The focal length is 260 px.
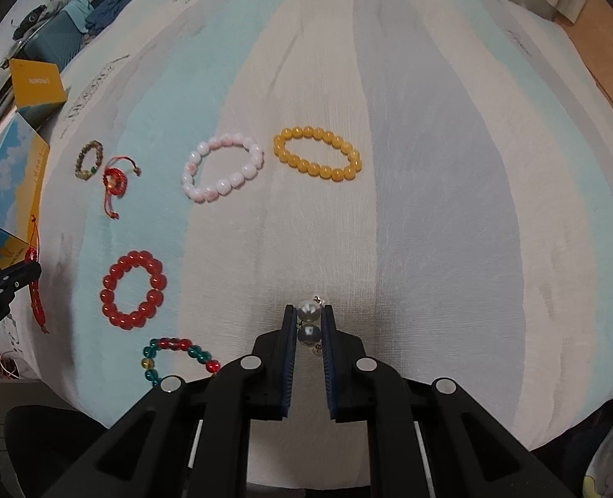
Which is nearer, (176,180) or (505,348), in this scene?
(505,348)

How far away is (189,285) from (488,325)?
9.54 inches

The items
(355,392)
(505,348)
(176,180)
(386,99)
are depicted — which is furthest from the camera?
(386,99)

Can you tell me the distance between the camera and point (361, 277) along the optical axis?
0.18 m

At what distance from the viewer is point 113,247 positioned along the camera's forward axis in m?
0.20

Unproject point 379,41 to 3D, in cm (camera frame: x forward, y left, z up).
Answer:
(28.7, -11.0, 31.8)

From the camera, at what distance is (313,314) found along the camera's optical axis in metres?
0.12

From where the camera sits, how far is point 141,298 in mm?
185

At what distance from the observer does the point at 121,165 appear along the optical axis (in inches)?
8.85

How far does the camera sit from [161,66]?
0.974 feet

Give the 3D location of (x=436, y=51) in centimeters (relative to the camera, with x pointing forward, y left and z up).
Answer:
(27.9, -20.4, 31.5)

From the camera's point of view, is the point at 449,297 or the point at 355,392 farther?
the point at 449,297

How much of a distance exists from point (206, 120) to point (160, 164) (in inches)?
2.63

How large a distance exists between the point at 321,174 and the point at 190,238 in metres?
0.12

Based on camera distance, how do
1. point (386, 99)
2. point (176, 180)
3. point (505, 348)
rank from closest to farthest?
point (505, 348), point (176, 180), point (386, 99)

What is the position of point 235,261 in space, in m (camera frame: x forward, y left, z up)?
(0.189, 0.053, -0.009)

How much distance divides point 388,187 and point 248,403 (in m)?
0.19

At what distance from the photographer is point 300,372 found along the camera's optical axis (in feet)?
0.54

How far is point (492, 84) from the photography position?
0.835 feet

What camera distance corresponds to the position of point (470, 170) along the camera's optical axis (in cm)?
20.4

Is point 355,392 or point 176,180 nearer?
point 355,392

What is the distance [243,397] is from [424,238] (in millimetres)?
174

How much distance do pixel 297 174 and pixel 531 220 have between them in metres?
0.24
